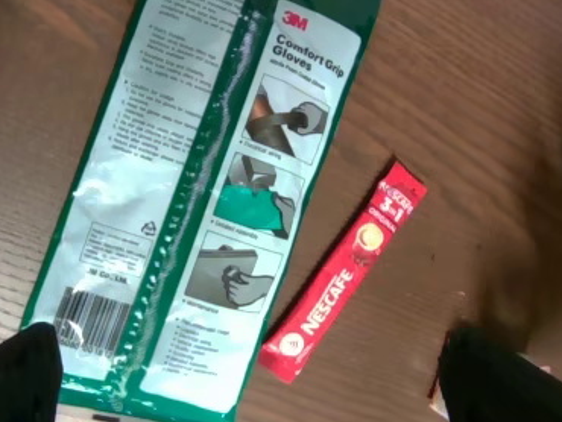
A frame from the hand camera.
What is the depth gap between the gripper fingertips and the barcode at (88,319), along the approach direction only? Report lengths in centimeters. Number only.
13.5
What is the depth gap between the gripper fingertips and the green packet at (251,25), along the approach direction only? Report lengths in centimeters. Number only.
22.1
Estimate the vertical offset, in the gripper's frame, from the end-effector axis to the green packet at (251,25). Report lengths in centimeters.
up: 2.6
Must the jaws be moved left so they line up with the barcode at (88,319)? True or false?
true
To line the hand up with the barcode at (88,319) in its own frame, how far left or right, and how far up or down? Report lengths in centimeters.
left: 8.6 and down: 11.5
